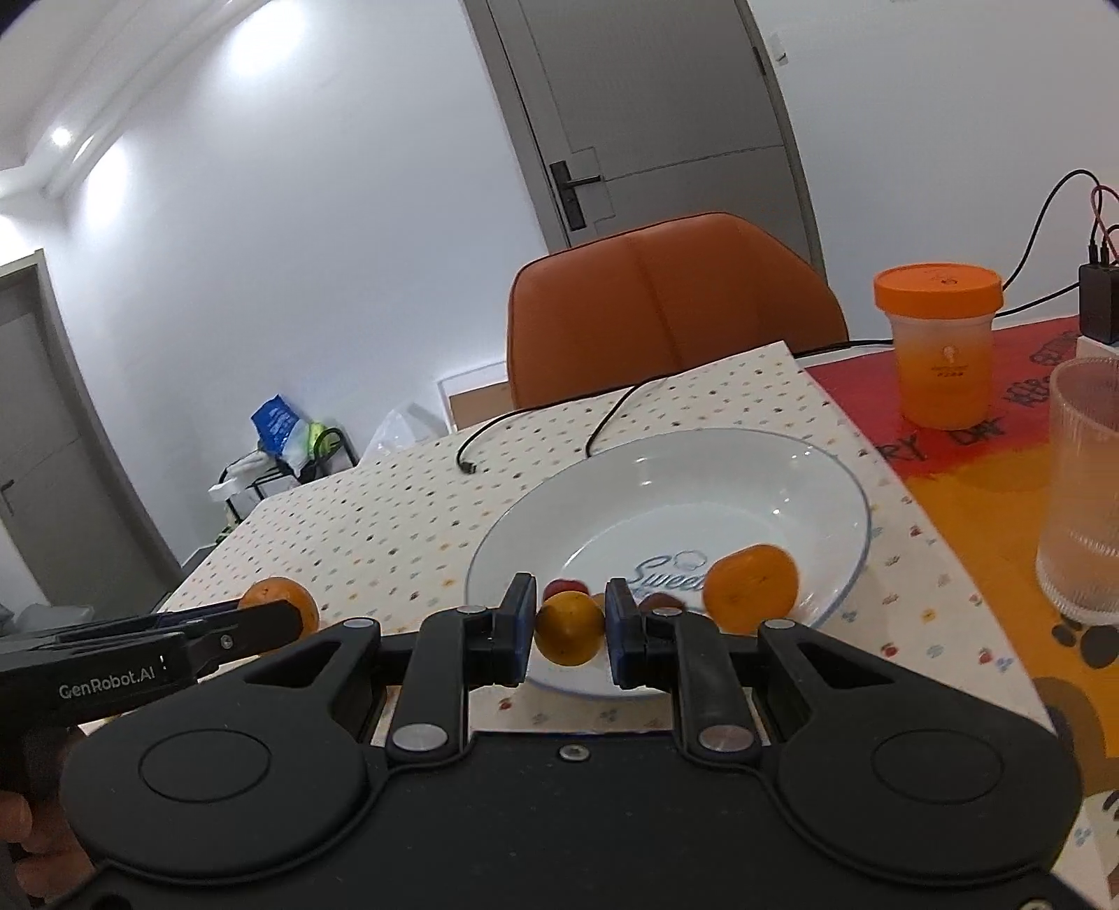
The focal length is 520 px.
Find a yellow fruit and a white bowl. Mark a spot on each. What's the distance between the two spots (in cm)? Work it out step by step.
Yellow fruit: pixel (568, 620), depth: about 12.0 cm
White bowl: pixel (647, 513), depth: about 33.1 cm
Offset in the image plane: about 4.7 cm
Depth offset = 33.1 - 12.0 = 21.1 cm
Straight-line distance = sqrt(offset in the image plane^2 + depth offset^2) = sqrt(4.7^2 + 21.1^2) = 21.6 cm
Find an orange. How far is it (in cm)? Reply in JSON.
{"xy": [752, 586], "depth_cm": 20.8}
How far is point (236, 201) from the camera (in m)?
1.578
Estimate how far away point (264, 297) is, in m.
1.765
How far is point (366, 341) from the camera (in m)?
1.828
